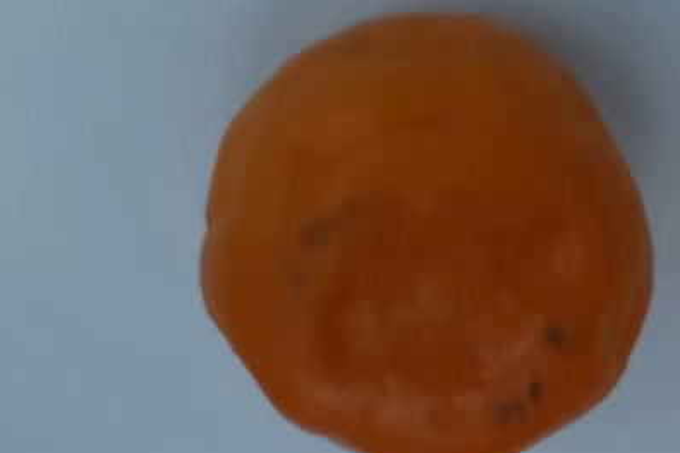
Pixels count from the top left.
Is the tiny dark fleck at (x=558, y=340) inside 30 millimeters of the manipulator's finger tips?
No.
